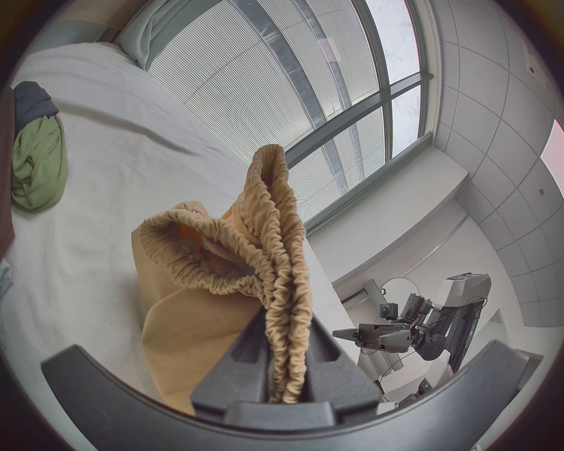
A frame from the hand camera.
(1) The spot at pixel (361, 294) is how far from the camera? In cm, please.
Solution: 205
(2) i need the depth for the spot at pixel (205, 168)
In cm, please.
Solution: 46
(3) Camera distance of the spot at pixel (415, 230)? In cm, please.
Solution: 180
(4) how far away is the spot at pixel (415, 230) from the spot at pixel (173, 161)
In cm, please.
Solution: 271
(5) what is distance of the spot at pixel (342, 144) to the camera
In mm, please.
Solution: 1448
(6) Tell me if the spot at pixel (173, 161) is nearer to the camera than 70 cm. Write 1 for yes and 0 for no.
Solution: 1
